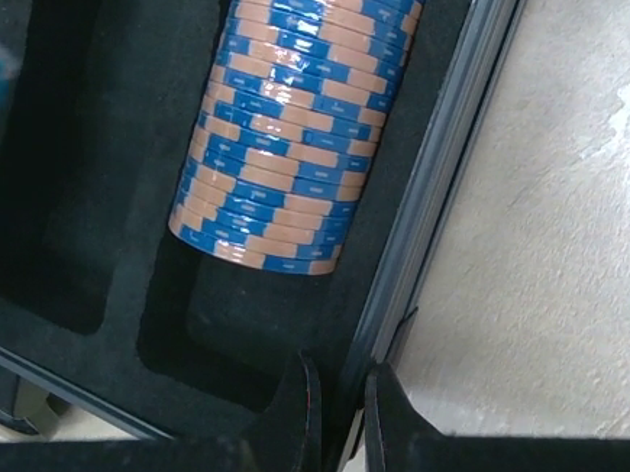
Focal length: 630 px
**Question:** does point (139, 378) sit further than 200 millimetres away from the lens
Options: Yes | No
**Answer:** No

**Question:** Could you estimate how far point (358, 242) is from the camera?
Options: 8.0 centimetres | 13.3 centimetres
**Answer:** 13.3 centimetres

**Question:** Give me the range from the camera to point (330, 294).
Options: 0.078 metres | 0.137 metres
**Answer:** 0.137 metres

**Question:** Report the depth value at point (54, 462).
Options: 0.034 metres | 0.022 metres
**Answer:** 0.034 metres

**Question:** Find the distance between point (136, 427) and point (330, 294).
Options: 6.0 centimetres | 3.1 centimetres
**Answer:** 6.0 centimetres

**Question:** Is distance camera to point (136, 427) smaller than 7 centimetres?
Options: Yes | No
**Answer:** No

